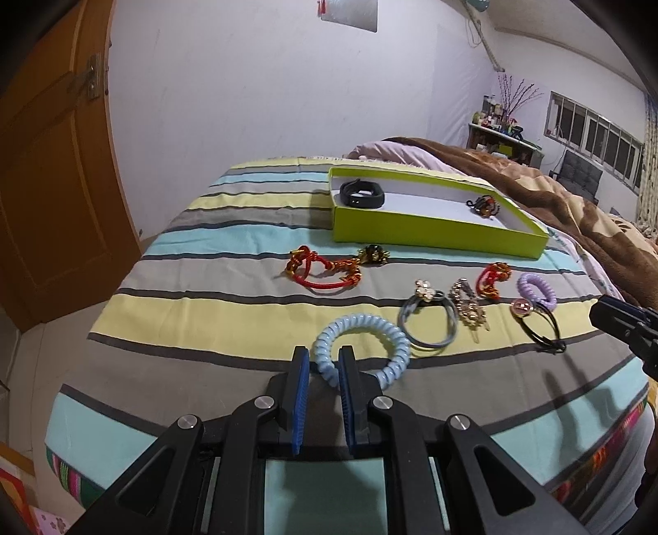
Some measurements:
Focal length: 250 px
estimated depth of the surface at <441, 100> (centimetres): 147.1
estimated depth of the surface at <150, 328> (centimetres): 14.4
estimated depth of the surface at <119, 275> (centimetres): 79.3
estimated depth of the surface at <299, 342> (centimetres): 14.8
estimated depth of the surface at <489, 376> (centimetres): 12.9
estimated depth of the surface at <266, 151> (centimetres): 117.3
